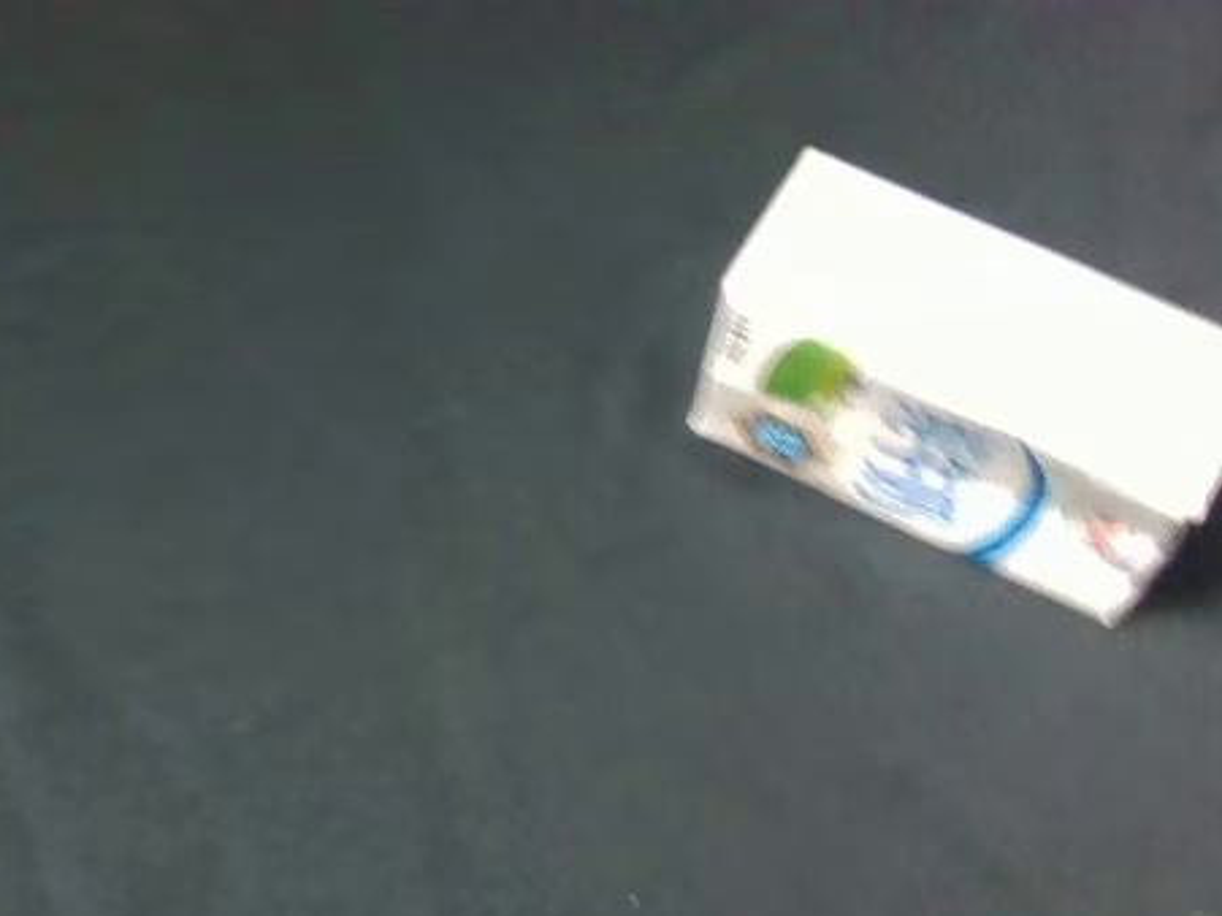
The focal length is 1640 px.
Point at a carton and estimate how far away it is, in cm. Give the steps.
Position in the image: (952, 378)
Endpoints: (723, 276), (1213, 496)
Apparent span = √((1213 − 723)² + (496 − 276)²) = 537 px
True span ≈ 10.4 cm
Depth = focal length × true span ÷ apparent span = 1640 × 10.4 ÷ 537 = 31.8 cm
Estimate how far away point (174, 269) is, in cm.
42.2
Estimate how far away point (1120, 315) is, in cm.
33.5
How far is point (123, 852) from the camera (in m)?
0.373
